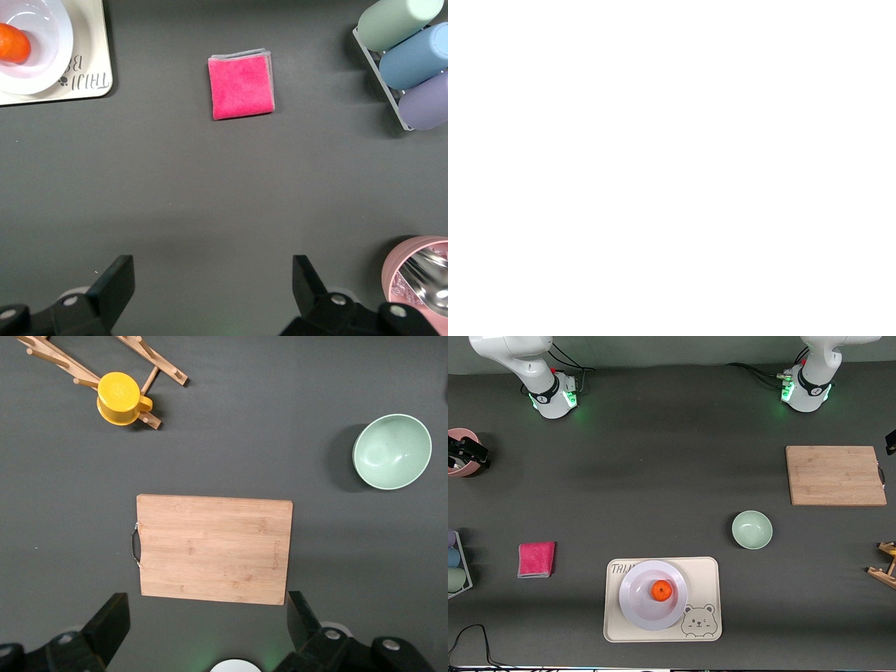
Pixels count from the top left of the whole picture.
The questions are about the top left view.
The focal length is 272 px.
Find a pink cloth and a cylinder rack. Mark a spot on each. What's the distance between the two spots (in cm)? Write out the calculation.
Pink cloth: pixel (242, 86), depth ~ 52.1 cm
Cylinder rack: pixel (378, 74), depth ~ 50.0 cm
Offset in the image plane ~ 25.4 cm
Depth offset = 52.1 - 50.0 = 2.1 cm
Total distance = sqrt(offset in the image plane**2 + depth offset**2) = sqrt(25.4**2 + 2.1**2) = 25.5 cm
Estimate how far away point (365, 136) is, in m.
0.54
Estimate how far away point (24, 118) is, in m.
0.57
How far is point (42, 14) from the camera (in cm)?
53.5
